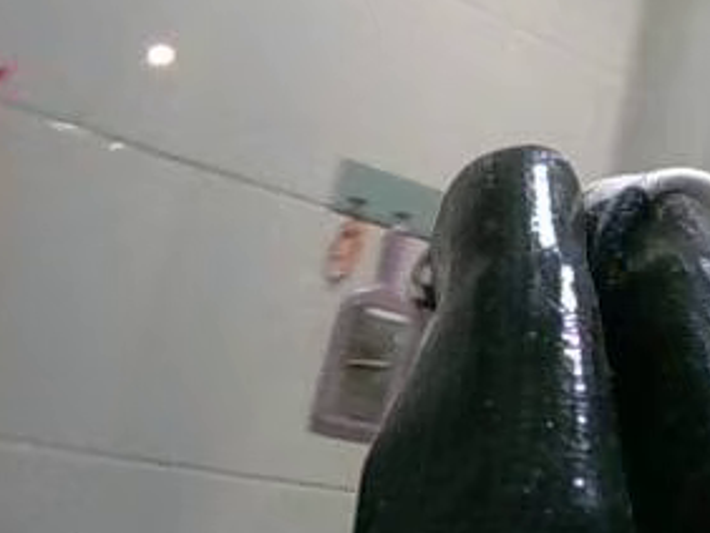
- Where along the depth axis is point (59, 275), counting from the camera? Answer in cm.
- Approx. 88.2 cm.
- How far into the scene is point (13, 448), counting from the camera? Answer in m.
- Approx. 0.880 m.
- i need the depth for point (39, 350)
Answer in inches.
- Approx. 34.6 in.
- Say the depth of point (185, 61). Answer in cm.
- Approx. 91.5 cm.
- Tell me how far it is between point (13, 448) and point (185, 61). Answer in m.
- Approx. 0.347 m.
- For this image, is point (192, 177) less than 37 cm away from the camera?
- No.
